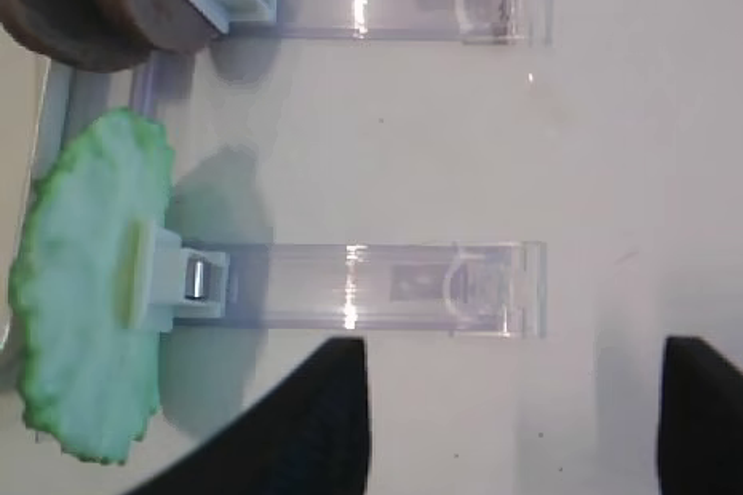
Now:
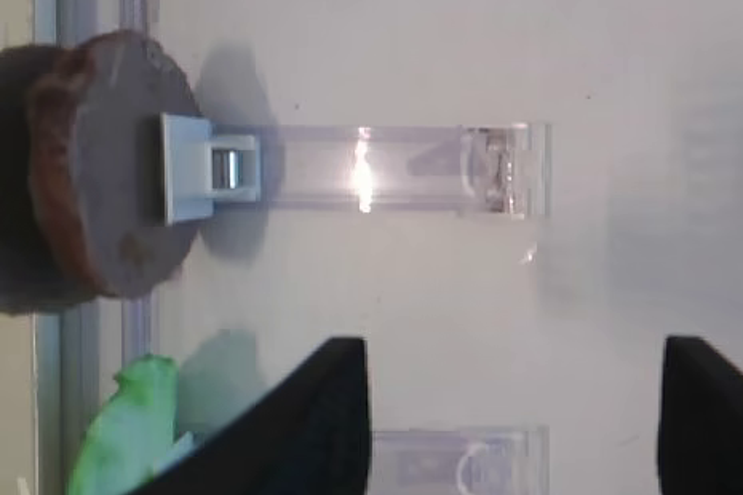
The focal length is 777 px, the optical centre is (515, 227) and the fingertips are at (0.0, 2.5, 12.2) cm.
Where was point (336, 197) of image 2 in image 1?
[345, 27]
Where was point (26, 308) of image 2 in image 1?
[42, 43]
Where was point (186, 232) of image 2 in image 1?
[201, 26]
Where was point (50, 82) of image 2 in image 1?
out of view
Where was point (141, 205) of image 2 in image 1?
out of view
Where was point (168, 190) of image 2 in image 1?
out of view
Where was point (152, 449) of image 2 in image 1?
[145, 199]
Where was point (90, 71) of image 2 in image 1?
out of view
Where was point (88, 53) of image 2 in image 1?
out of view
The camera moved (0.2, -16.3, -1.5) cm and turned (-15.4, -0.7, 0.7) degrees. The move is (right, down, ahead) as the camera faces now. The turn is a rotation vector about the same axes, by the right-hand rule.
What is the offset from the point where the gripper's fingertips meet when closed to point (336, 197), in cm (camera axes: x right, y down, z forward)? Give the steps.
Same point in image 1: (345, 27)
Lens distortion: small
Corrected for the turn = (345, 27) rotated by (15.4, 0.7, -0.7) degrees = (332, -215)
Parallax in y = -215 - 197 = -412 px
Pixels from centre = -215 - 227 = -442 px
Depth = (focal length * move down - pixels from centre * move ahead) / parallax = (777 * (-16.3) - (-442) * (-1.5)) / (-412) = (-12665.1 - 663) / (-412) = -13328.1 / (-412) = 32.3 cm
Right of the camera = (x - centre x) * depth / focal length = (336 - 515) * 32.3 / 777 = -7.4 cm
Down from the camera = (y - centre y) * depth / focal length = (197 - 227) * 32.3 / 777 = -1.2 cm
From the fingertips = (right, down, depth) - fingertips = (-7.4, -1.2, 32.3) - (0.0, 2.5, 12.2) = (-7.4, -3.7, 20.1) cm
Between the fingers? no
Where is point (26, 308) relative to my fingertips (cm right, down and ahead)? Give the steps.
Same point in image 1: (42, 43)
Lens distortion: small
Corrected for the turn = (42, 43) rotated by (15.4, 0.7, -0.7) degrees = (1, -190)
Parallax in y = -190 - 308 = -498 px
Pixels from centre = -190 - 227 = -417 px
Depth = (focal length * move down - pixels from centre * move ahead) / parallax = (777 * (-16.3) - (-417) * (-1.5)) / (-498) = (-12665.1 - 625.5) / (-498) = -13290.6 / (-498) = 26.7 cm
Right of the camera: about -16.6 cm
Down from the camera: about 2.8 cm
From the fingertips = (right, down, depth) - fingertips = (-16.6, 2.8, 26.7) - (0.0, 2.5, 12.2) = (-16.6, 0.3, 14.5) cm
Between the fingers? no
